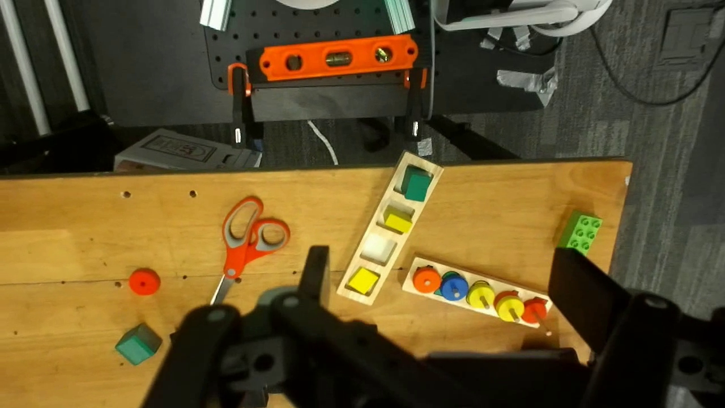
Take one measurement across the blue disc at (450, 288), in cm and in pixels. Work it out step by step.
Actual size ≈ 3.6 cm
Endpoints: (441, 291), (467, 284)
Size in pixels = √((467 - 441)² + (291 - 284)²) = 27 px
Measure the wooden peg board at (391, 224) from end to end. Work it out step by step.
Actual size ≈ 21.5 cm
Endpoints: (355, 300), (424, 159)
Size in pixels = √((424 - 355)² + (300 - 159)²) = 157 px
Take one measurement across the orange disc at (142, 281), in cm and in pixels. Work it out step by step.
Actual size ≈ 4.1 cm
Endpoints: (128, 281), (160, 281)
Size in pixels = 160 - 128 = 32 px
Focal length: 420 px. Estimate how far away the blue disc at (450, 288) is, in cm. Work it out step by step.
Distance = focal length · actual size / size in pixels = 420 · 3.6 / 27 = 56.0 cm
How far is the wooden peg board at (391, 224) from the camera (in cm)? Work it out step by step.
Distance = focal length · actual size / size in pixels = 420 · 21.5 / 157 = 57.5 cm
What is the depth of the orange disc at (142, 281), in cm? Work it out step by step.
Distance = focal length · actual size / size in pixels = 420 · 4.1 / 32 = 53.8 cm
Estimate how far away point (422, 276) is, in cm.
55.7
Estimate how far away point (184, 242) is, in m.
0.547
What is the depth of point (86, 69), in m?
1.145
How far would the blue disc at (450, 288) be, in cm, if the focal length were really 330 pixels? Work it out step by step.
Distance = focal length · actual size / size in pixels = 330 · 3.6 / 27 = 44.0 cm
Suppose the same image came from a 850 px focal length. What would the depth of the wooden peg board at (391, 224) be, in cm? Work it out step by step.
Distance = focal length · actual size / size in pixels = 850 · 21.5 / 157 = 116.4 cm
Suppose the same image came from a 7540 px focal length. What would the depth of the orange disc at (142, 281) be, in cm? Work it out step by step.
Distance = focal length · actual size / size in pixels = 7540 · 4.1 / 32 = 966.1 cm
